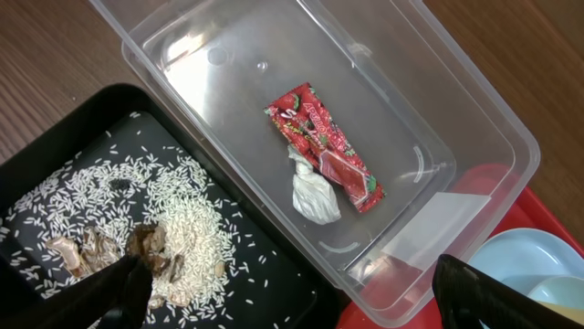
Operator: The red tray at column 527, row 214 is fixed in place; which horizontal direction should the red wrapper be shifted to reach it?
Robot: right
Operator: The red tray at column 527, row 214 is the target. Which way does the black tray at column 76, row 135 have to move in the image to reach it, right or left?
Robot: right
Operator: In image coordinates, must the red wrapper move up or down to reach the red tray at column 527, row 214?
Robot: down
Operator: As the frame is displayed, does the red tray at column 527, row 214 sit down or up from the black tray at column 76, row 135?
Robot: down
